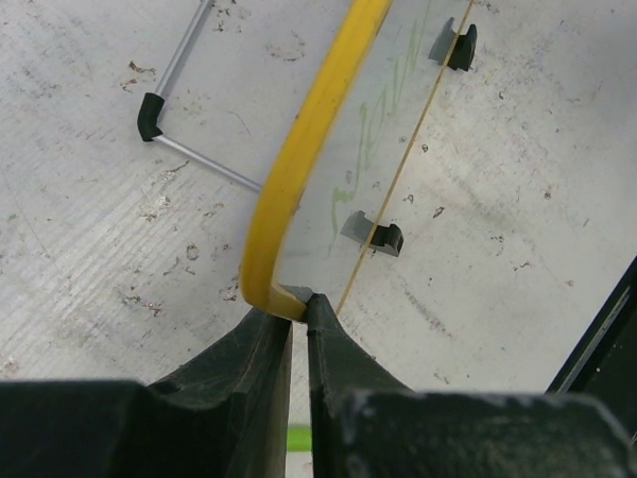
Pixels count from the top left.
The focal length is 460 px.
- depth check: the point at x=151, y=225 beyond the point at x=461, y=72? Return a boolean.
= False
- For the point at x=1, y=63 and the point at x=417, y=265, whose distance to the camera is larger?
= point at x=417, y=265
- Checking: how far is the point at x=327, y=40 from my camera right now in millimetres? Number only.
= 299
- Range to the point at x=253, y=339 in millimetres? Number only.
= 102
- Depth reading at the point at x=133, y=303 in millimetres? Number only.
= 256
